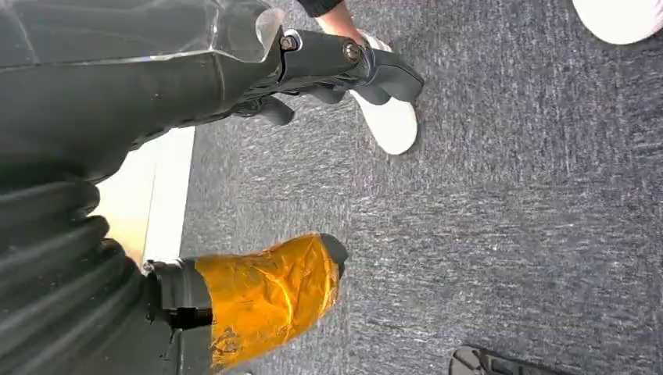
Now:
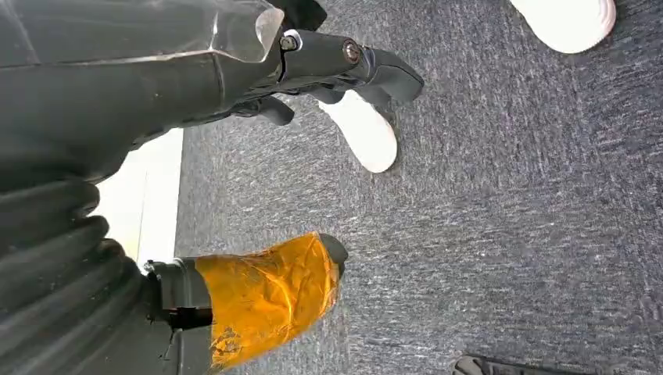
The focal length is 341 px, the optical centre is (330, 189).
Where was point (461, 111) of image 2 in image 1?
[489, 98]
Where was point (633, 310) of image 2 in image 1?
[645, 321]
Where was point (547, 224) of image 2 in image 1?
[566, 225]
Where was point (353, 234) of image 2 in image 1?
[364, 214]
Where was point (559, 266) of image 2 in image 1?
[573, 269]
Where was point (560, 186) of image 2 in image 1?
[586, 187]
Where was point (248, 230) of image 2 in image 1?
[258, 199]
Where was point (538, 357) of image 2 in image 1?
[538, 355]
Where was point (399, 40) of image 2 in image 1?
[430, 15]
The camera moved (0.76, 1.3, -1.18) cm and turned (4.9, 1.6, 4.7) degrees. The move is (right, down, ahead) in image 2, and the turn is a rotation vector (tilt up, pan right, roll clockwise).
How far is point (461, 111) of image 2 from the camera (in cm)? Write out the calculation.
Match in image 1: (489, 98)
Lens distortion: small
Without the rotation = (489, 98) rotated by (-4.9, -1.6, -4.7) degrees = (468, 118)
Disparity in x = 468 - 461 = 7 px, too small to triangulate
Depth by eye ≈ 60.3 cm
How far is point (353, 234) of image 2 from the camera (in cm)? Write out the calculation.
Match in image 1: (364, 214)
Lens distortion: small
Without the rotation = (364, 214) rotated by (-4.9, -1.6, -4.7) degrees = (358, 241)
Disparity in y = 241 - 234 = 7 px, too small to triangulate
Depth by eye ≈ 70.7 cm
